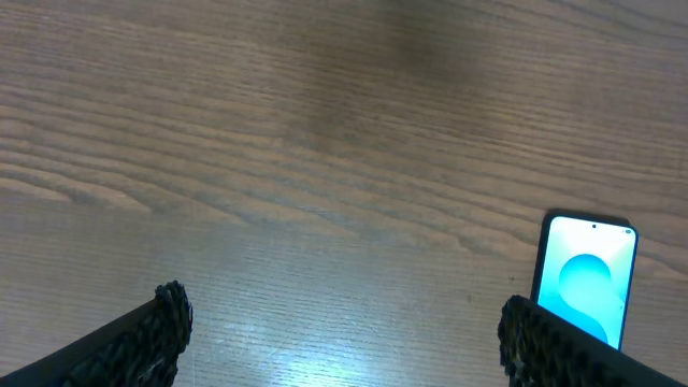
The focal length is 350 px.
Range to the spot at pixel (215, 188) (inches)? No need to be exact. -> It's roughly 11 in from the lens.
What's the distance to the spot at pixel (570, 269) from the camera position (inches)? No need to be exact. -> Close to 11 in.
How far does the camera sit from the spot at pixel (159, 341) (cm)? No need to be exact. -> Around 9 cm.
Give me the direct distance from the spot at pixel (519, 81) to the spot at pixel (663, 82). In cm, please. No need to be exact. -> Just about 12 cm.
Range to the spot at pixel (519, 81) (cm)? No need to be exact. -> 28 cm from the camera.
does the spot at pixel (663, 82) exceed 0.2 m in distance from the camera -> yes
